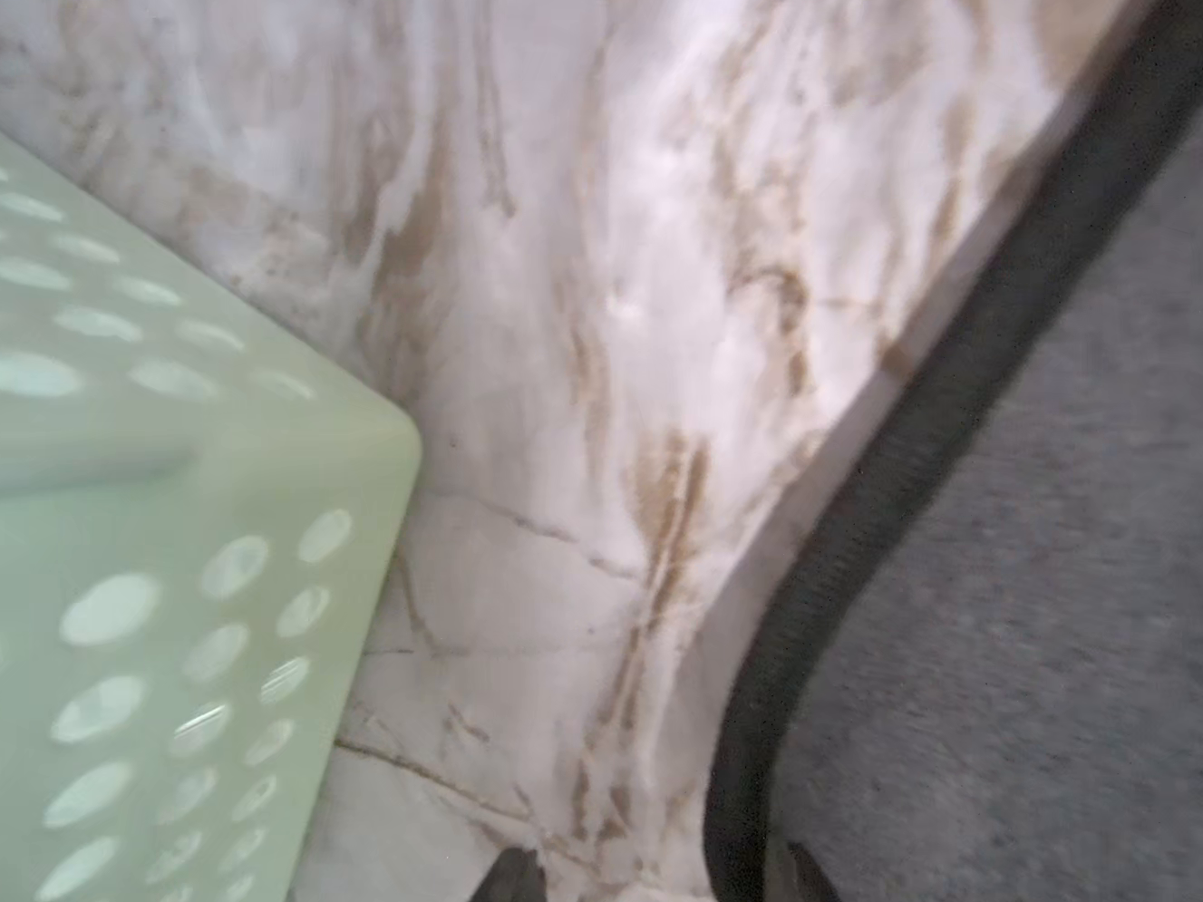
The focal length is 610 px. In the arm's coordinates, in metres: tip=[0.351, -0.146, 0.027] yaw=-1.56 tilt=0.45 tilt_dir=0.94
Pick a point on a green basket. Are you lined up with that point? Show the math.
Green basket: at (80, 528)
Going straight down, the gripper lands at: (689, 807)
Gap right in the image ~ -0.045 m
Gap up in the image ~ 0.055 m
Image right, in the arm's axes = (cos(yaw), sin(yaw)) = (cos(-1.56), sin(-1.56)) = (0.011, -1.000)
Image up, in the arm's axes = (-sin(yaw), cos(yaw)) = (1.000, 0.011)
Move = gap right * image right + gap up * image up = -0.045 * (0.011, -1.000) + 0.055 * (1.000, 0.011) = (0.055, 0.046) m
Goal = tip + move = (0.351, -0.146) + (0.055, 0.046) = (0.406, -0.100) m
Length of the move = sqrt(0.055**2 + 0.046**2) = 0.072 m
Lined up (within 0.02 m)? 0.072 >= 0.02, so no
